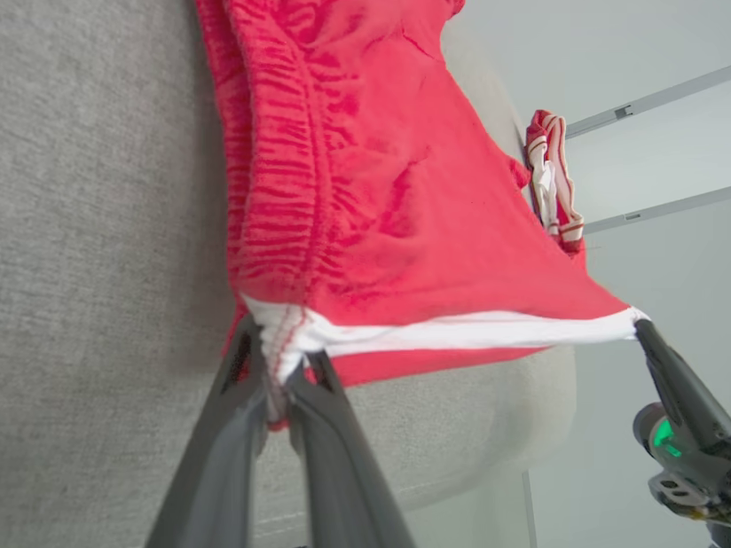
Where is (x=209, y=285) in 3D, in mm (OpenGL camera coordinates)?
(-49, -3, -130)

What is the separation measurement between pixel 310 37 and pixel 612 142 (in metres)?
1.371

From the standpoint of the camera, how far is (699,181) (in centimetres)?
119.9

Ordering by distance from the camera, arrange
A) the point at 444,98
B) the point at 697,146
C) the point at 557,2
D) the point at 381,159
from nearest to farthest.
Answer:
the point at 381,159
the point at 444,98
the point at 557,2
the point at 697,146

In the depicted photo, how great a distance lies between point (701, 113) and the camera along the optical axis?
3.967 feet

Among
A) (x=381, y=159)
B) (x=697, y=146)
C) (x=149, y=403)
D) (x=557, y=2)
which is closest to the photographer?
(x=149, y=403)

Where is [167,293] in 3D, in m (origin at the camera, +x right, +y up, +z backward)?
(-0.057, -0.005, -0.117)

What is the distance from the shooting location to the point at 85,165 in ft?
0.327

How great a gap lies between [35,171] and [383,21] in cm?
15.4

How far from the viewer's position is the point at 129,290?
0.353 ft

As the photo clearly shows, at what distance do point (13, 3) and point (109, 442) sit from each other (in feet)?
0.358

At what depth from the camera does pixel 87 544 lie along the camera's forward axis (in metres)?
0.091

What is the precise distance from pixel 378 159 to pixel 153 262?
9.3 centimetres

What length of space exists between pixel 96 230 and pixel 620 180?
143.0 centimetres

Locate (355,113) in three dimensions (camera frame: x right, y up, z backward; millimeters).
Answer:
(-5, 61, -168)

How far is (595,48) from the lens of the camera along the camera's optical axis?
1082 mm

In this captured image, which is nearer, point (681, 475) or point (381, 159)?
point (381, 159)

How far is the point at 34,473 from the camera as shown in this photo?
3.26 inches

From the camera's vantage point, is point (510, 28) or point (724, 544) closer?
point (724, 544)

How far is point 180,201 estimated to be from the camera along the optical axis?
0.404 feet

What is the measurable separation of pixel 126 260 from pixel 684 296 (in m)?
1.369

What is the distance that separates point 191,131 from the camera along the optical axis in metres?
0.129

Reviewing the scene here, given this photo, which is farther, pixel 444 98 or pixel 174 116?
pixel 444 98
